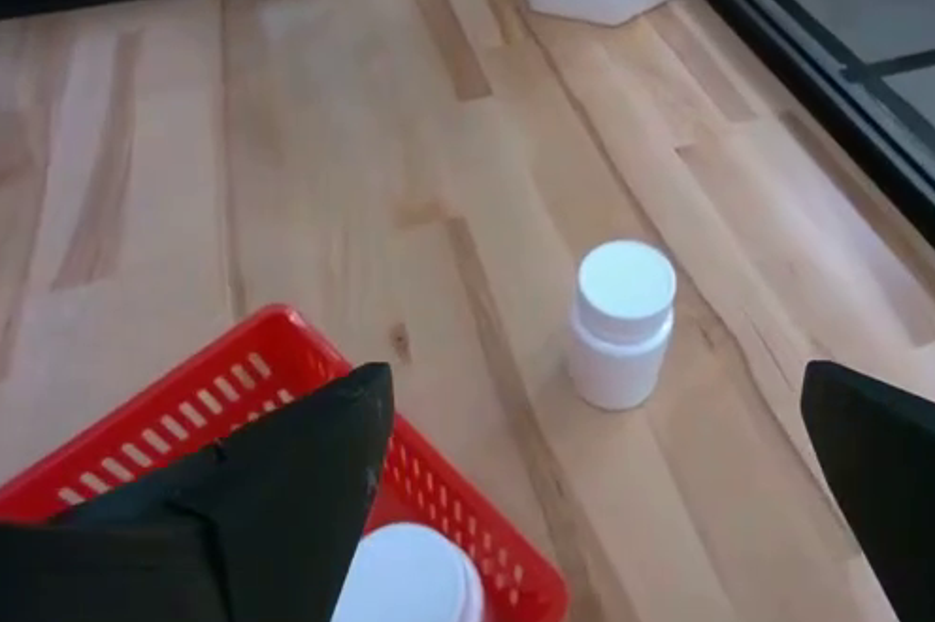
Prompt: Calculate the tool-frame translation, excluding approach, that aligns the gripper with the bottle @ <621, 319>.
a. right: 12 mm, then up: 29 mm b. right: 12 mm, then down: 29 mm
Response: b.

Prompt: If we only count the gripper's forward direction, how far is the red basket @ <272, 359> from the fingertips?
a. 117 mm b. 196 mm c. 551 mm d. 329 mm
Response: a.

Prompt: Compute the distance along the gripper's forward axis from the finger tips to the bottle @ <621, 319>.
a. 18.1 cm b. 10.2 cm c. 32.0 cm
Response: b.

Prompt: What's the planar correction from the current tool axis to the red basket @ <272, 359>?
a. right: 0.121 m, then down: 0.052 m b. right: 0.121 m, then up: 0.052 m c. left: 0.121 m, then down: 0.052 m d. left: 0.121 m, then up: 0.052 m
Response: c.

